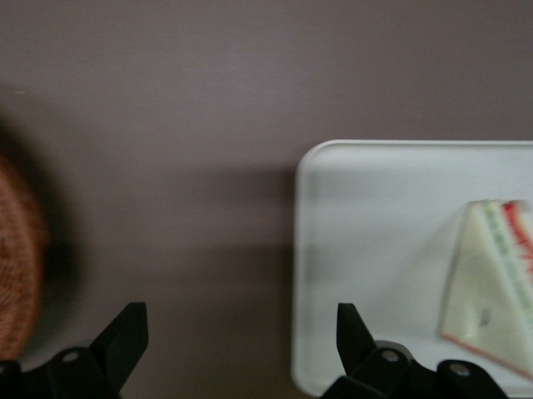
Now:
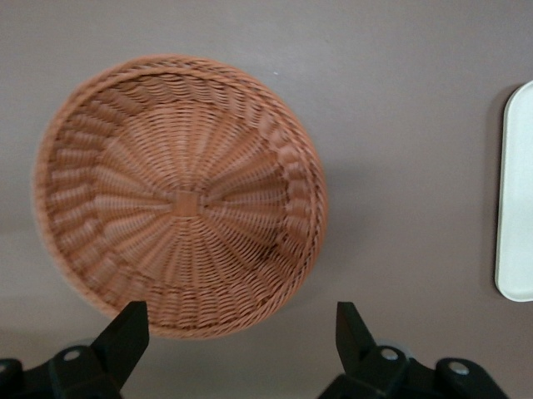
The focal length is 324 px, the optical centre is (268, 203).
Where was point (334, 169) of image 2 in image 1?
[95, 218]
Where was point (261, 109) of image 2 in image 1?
out of view
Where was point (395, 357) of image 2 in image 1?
on the gripper
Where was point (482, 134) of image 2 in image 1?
[276, 198]
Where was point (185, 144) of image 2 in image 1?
out of view
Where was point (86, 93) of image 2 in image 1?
out of view
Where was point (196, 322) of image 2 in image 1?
out of view
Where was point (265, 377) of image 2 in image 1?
out of view
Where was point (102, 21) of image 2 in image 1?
out of view
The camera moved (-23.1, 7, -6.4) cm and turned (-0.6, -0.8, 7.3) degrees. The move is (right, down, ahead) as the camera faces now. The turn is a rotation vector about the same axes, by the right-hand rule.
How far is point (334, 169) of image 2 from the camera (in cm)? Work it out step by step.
Same point in image 1: (95, 218)
Lens distortion: small
Without the rotation = (95, 218) rotated by (0.6, 0.8, -7.3) degrees = (104, 236)
Parallax in x = 104 - 334 = -230 px
Pixels from centre = 104 - 268 = -164 px
Depth = (focal length * move right - pixels from centre * move ahead) / parallax = (324 * (-23.1) - (-164) * (-6.4)) / (-230) = (-7484.4 - 1049.6) / (-230) = -8534 / (-230) = 37.1 cm
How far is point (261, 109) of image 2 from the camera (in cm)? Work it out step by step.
Same point in image 1: out of view, so can't triangulate
Estimated depth: about 30.5 cm
